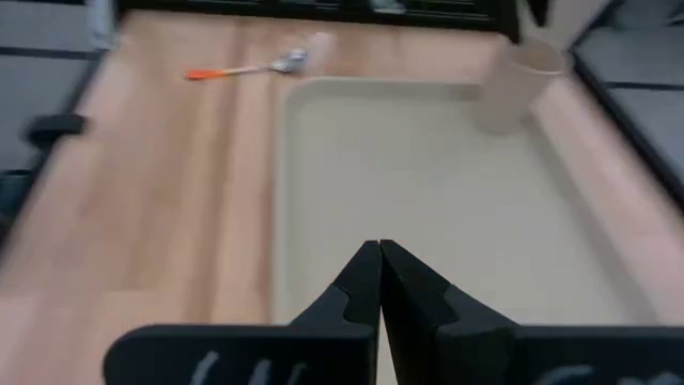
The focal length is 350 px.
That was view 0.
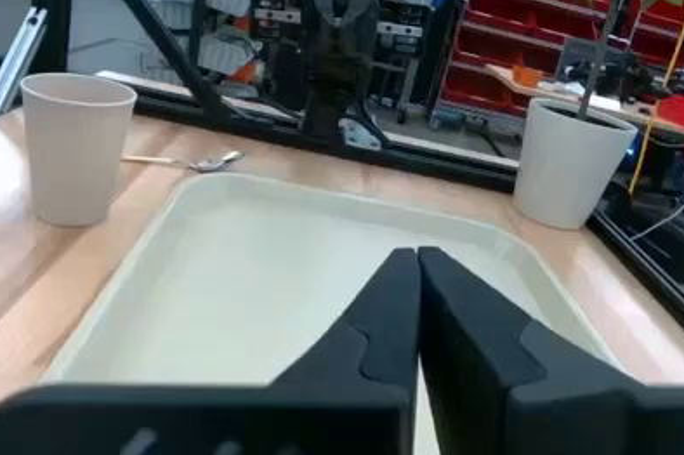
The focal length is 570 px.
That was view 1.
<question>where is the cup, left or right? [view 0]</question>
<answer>right</answer>
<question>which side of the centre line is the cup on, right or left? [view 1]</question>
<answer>left</answer>
